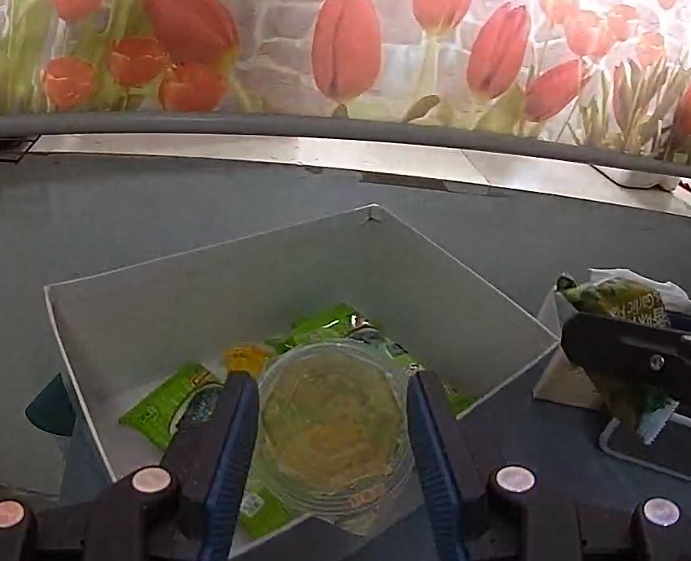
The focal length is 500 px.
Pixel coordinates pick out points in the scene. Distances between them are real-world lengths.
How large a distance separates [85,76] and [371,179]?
0.284m

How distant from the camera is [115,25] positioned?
12.73 inches

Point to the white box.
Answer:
(147, 336)

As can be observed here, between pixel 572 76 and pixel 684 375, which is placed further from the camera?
pixel 572 76

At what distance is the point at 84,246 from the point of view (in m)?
0.470

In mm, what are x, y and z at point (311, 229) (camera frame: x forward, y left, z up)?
(405, 28, 41)

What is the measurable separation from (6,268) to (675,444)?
70.1cm

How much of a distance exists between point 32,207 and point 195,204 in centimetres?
17.6

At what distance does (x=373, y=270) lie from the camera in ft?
1.509

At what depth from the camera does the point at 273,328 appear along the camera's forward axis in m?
0.435

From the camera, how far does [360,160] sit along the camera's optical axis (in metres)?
0.495

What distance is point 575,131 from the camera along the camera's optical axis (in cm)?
49.4

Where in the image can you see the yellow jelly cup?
(334, 437)

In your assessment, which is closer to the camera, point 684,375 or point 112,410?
point 684,375

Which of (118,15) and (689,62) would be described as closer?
(118,15)

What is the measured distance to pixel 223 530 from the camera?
2.86 inches

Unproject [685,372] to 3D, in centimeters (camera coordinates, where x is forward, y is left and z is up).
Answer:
(11.9, -9.8, -2.8)

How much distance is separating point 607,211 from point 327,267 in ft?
1.213

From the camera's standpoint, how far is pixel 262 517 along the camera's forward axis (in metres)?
0.297
